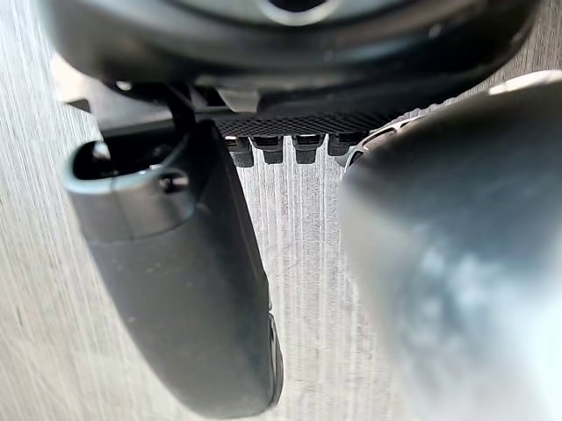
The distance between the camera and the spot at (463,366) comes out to 9.3 cm.
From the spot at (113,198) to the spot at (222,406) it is 6.6 cm.
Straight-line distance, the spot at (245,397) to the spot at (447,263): 8.9 cm.
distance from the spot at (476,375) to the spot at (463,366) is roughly 0.4 cm
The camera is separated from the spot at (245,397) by 7.7 cm.
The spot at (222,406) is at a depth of 7.5 cm.
